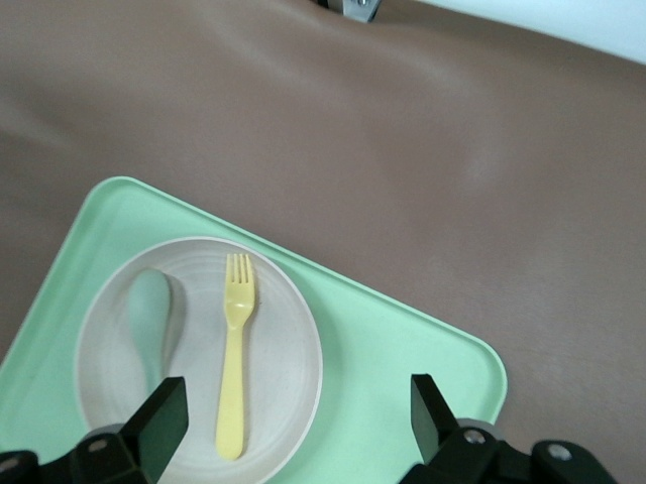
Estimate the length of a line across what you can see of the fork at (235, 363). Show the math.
Real size ≈ 16.0 cm
Opposite edges: (229, 459), (242, 254)
Size in the image = √((242 - 229)² + (459 - 254)²) = 205 px
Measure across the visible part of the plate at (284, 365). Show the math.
Real size ≈ 19.5 cm
Opposite edges: (76, 360), (321, 360)
Size in the image = 321 - 76 = 245 px
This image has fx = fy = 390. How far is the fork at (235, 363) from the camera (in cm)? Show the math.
Depth = focal length · real size / size in the image = 390 · 16.0 / 205 = 30.4 cm
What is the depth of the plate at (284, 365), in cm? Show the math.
Depth = focal length · real size / size in the image = 390 · 19.5 / 245 = 31.0 cm
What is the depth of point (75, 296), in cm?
34.0
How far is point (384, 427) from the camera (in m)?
0.297
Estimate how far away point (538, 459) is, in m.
0.098
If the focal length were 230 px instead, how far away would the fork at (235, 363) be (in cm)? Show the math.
Depth = focal length · real size / size in the image = 230 · 16.0 / 205 = 18.0 cm
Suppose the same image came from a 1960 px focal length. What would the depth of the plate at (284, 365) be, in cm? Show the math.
Depth = focal length · real size / size in the image = 1960 · 19.5 / 245 = 156.0 cm
